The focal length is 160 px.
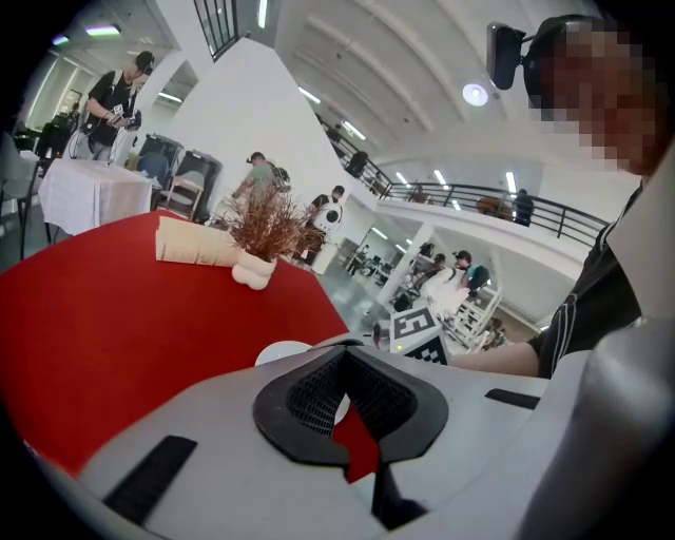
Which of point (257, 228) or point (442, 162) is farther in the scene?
point (442, 162)

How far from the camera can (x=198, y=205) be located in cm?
186.9

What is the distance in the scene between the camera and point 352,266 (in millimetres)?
5022

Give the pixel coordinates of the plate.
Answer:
(277,354)

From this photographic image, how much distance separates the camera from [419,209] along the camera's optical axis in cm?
375.4

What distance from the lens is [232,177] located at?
222.4 cm

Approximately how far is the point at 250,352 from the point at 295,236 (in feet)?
0.777

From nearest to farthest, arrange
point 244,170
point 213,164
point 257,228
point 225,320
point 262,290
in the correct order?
1. point 225,320
2. point 257,228
3. point 262,290
4. point 213,164
5. point 244,170

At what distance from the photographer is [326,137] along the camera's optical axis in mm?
2629

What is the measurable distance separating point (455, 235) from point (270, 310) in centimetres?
397.8

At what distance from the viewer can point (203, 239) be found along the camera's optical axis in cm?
31.3

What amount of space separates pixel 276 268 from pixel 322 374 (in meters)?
0.543

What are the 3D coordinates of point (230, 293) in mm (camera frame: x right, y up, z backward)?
(-233, -52, -296)

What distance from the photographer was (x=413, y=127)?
393.5cm

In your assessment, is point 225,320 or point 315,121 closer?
point 225,320

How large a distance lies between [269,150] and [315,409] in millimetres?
3366

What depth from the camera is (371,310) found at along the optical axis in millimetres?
3180

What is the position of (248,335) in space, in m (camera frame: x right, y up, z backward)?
(-0.156, -0.113, -0.236)
